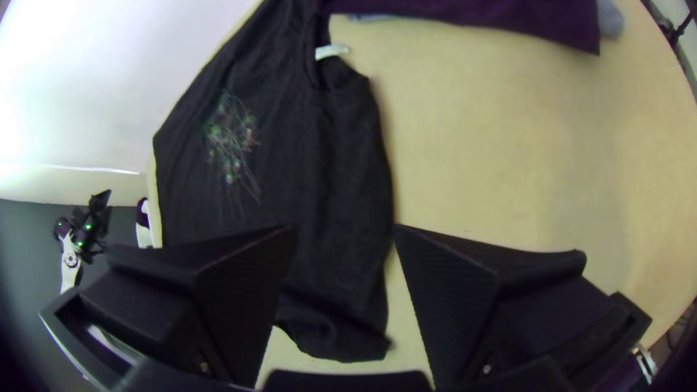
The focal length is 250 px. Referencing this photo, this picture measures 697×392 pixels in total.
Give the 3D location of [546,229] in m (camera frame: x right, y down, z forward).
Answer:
(0.167, 0.053, 0.158)

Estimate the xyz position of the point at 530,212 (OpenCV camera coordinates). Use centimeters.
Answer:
(15.3, 3.9, 16.7)

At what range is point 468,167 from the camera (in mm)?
199

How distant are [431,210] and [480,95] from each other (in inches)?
4.47

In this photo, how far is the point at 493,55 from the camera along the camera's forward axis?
187 millimetres

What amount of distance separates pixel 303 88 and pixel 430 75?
15.2 centimetres

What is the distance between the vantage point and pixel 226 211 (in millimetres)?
367

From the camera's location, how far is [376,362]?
0.225m

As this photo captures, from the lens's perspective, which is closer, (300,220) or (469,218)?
(469,218)

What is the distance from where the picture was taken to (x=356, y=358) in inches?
9.06

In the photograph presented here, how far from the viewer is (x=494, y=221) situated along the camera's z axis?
0.183 metres

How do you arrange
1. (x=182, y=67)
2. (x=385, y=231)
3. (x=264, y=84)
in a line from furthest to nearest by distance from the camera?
(x=182, y=67)
(x=264, y=84)
(x=385, y=231)

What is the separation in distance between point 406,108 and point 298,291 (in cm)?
25.2

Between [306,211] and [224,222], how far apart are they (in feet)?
0.603

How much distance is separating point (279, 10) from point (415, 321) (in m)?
0.459

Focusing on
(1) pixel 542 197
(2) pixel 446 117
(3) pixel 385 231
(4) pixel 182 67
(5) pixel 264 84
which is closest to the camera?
(1) pixel 542 197

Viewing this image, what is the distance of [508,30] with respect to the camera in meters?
0.176

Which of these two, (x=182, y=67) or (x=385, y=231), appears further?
(x=182, y=67)

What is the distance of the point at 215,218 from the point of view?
386mm

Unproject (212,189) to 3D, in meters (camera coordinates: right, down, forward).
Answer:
(-0.242, 0.040, 0.395)

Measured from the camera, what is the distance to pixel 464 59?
201mm

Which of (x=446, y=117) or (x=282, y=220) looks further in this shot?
(x=282, y=220)

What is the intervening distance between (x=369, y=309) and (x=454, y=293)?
213 mm
